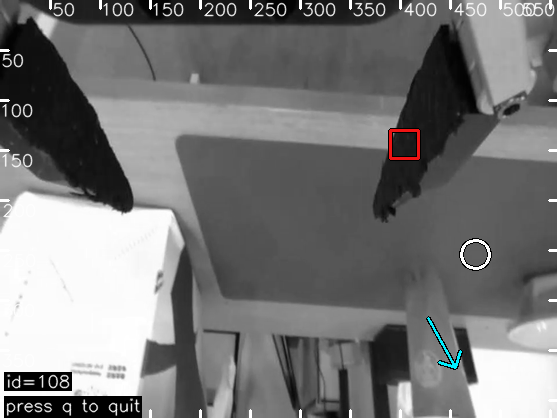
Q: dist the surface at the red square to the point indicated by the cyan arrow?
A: 39.8cm
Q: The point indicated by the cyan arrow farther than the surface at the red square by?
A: 29.1cm
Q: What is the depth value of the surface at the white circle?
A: 45.6cm
